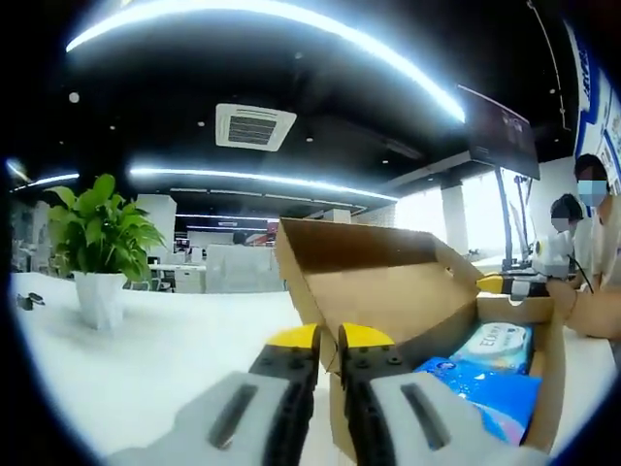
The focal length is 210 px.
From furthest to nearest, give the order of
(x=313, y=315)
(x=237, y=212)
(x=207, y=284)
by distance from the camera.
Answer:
1. (x=237, y=212)
2. (x=207, y=284)
3. (x=313, y=315)

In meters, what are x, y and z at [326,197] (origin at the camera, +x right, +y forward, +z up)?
(0.035, 5.378, 1.011)

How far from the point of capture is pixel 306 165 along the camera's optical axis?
12.187 feet

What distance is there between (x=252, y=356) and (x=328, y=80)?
239.4 cm

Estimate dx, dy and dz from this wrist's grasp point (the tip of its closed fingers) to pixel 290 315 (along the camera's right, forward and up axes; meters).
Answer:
(-0.100, 0.440, -0.185)

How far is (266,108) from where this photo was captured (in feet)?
6.060

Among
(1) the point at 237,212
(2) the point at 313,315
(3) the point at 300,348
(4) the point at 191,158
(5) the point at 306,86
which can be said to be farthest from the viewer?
(1) the point at 237,212

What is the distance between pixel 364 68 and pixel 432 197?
12.397 feet

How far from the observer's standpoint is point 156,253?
3467 millimetres

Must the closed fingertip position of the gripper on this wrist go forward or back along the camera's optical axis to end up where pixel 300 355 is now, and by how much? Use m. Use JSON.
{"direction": "back", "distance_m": 0.045}

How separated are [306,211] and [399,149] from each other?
10.039 ft

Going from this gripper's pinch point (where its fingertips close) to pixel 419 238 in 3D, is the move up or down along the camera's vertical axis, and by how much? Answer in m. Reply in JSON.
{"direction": "up", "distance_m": 0.045}

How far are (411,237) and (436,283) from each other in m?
0.088

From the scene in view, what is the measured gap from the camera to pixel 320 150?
128.28 inches

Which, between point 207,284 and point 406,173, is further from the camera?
point 406,173

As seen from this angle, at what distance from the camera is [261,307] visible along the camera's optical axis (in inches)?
25.22

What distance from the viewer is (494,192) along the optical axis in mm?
3101

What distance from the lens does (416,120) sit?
2.417m

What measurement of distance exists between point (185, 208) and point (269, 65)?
4.667 m

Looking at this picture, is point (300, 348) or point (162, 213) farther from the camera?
point (162, 213)

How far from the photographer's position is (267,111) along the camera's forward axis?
1.891 meters

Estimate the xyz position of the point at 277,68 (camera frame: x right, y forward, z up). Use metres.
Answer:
(-0.489, 1.504, 1.692)

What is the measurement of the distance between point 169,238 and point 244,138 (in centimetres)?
352.2

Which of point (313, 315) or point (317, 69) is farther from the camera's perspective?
point (317, 69)

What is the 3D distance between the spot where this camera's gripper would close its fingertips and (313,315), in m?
0.021

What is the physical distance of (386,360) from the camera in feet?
0.242

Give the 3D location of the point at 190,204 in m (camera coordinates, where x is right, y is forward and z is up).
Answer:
(-3.675, 4.638, 0.849)
